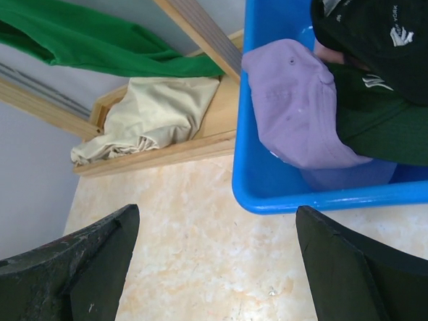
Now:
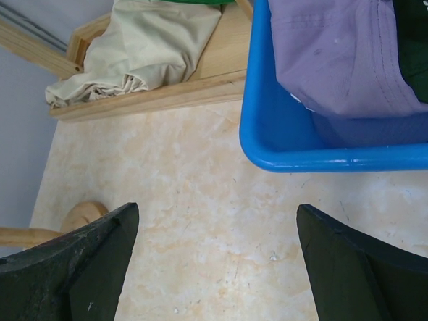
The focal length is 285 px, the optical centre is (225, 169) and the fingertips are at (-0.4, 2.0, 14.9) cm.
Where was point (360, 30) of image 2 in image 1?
[310, 106]
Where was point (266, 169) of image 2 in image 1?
[254, 212]
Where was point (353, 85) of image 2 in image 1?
[310, 145]
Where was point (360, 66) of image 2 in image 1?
[312, 131]
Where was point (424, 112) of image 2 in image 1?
[365, 163]
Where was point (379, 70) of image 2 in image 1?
[324, 135]
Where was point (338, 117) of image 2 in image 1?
[306, 169]
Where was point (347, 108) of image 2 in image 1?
[308, 162]
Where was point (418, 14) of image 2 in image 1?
[358, 88]
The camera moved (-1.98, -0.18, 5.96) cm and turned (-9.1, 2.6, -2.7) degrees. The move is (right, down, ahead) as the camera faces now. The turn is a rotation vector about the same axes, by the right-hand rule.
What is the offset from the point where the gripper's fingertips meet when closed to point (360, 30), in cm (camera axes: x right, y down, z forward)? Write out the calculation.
Same point in image 1: (310, 106)
Lens distortion: small
Corrected for the turn = (310, 106) rotated by (9.1, -2.6, 2.7) degrees = (304, 62)
Shift in x = 304 − 360 = -56 px
Pixels from centre = 304 − 225 = 79 px
Depth = (focal length × move right − pixels from centre × move ahead) ÷ shift = (285 × (-1.98) − 79 × 5.96) ÷ (-56) = (-564.3 − 470.84) ÷ (-56) = -1035.14 ÷ (-56) = 18.5 cm
Right of the camera ≈ 9.0 cm
Down from the camera ≈ -9.2 cm
From the fingertips = (right, down, depth) − fingertips = (9.0, -9.2, 18.5) − (-0.4, 2.0, 14.9) = (9.4, -11.2, 3.6) cm
Between the fingers? no
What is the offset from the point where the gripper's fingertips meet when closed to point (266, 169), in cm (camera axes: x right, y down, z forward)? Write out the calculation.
Same point in image 1: (254, 212)
Lens distortion: small
Corrected for the turn = (254, 212) rotated by (9.1, -2.6, 2.7) degrees = (240, 167)
Shift in x = 240 − 266 = -26 px
Pixels from centre = 240 − 225 = 15 px
Depth = (focal length × move right − pixels from centre × move ahead) ÷ shift = (285 × (-1.98) − 15 × 5.96) ÷ (-26) = (-564.3 − 89.4) ÷ (-26) = -653.7 ÷ (-26) = 25.1 cm
Right of the camera = (x − centre x) × depth ÷ focal length = (266 − 225) × 25.1 ÷ 285 = 3.6 cm
Down from the camera = (y − centre y) × depth ÷ focal length = (169 − 169) × 25.1 ÷ 285 = 0.0 cm
From the fingertips = (right, down, depth) − fingertips = (3.6, 0.0, 25.1) − (-0.4, 2.0, 14.9) = (4.0, -2.0, 10.2) cm
Between the fingers? no
